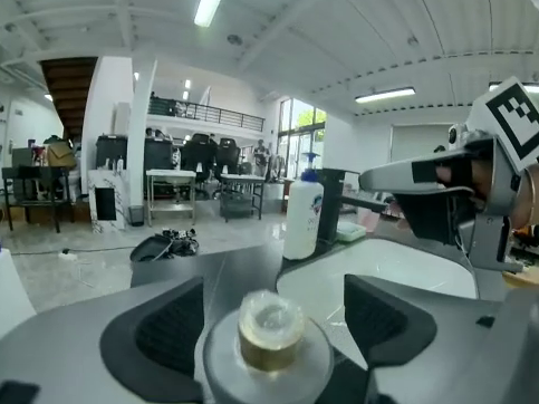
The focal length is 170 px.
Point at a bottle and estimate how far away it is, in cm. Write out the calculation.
Location: (307, 191)
Edge pixels: (288, 204), (321, 209)
Span in the image = √((321 - 288)² + (209 - 204)²) = 33 px
Real span ≈ 6.5 cm
Depth = focal length · real span / span in the image = 170 · 6.5 / 33 = 33.5 cm
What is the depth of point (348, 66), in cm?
264.9
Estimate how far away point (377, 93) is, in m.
2.90
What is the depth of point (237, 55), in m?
2.56
